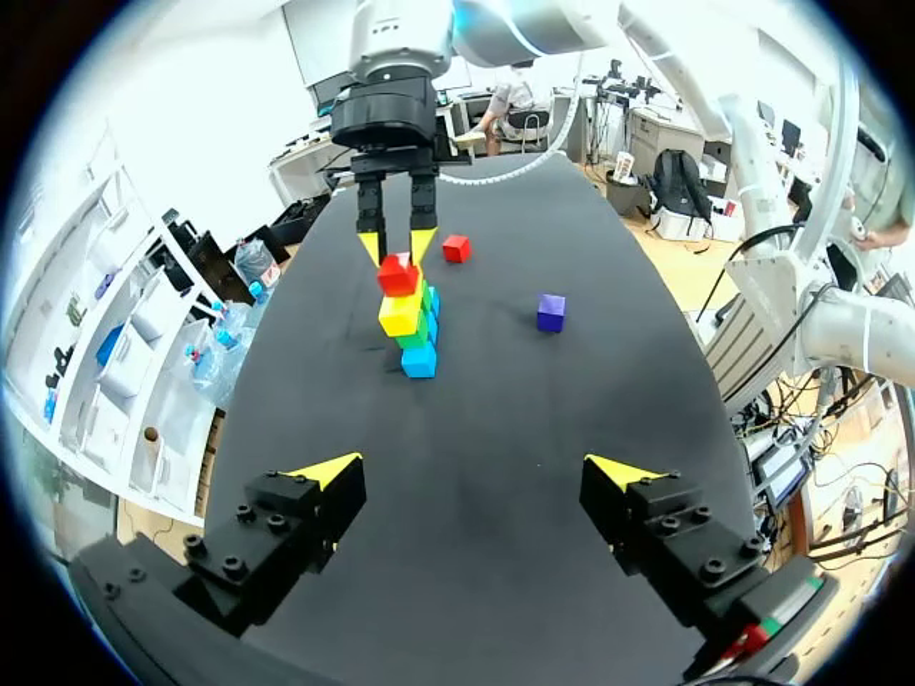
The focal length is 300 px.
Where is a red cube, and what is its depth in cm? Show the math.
Pixel: (398, 275)
Edges: (398, 253), (398, 296)
Size in the image = 296 − 253 = 43 px
Real size ≈ 4.1 cm
Distance from the camera = focal length × real size ÷ size in the image = 300 × 4.1 ÷ 43 = 28.6 cm
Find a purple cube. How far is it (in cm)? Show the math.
Pixel: (551, 313)
Edges: (550, 330), (552, 295)
Size in the image = √((552 − 550)² + (330 − 295)²) = 35 px
Real size ≈ 4.2 cm
Distance from the camera = focal length × real size ÷ size in the image = 300 × 4.2 ÷ 35 = 36.0 cm
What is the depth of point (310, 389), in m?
0.354
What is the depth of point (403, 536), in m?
0.240
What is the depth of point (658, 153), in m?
1.313
